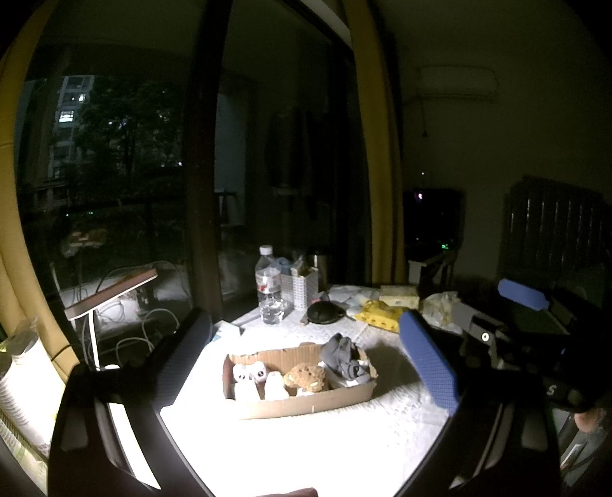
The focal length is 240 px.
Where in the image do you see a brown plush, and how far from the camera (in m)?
(306, 377), 0.362 m

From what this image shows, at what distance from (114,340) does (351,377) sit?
0.601m

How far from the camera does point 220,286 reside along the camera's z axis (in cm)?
66.9

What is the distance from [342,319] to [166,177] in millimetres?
631

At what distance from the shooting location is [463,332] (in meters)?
0.528

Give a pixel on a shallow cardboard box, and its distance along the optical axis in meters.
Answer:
[304, 403], 0.326 meters

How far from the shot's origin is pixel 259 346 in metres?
0.549

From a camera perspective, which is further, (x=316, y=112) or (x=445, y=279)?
(x=445, y=279)

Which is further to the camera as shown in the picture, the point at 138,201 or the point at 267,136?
the point at 267,136

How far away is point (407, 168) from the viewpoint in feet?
6.550

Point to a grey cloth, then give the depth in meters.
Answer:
[343, 358], 0.413 meters

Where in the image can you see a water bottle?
(269, 290)

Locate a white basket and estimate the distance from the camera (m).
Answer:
[304, 286], 0.711 m

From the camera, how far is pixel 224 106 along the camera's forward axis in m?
0.626

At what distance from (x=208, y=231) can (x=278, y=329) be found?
330 millimetres

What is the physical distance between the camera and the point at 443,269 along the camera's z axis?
1684 mm

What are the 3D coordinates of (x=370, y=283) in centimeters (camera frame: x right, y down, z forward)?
(31.1, 16.6, 110.5)

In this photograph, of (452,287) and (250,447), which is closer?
(250,447)

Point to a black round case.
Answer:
(324, 313)

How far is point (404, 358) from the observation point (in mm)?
473

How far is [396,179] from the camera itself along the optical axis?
1.037 m

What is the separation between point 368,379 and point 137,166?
685mm

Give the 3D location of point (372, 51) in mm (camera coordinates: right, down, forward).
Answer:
(328, -957, 828)
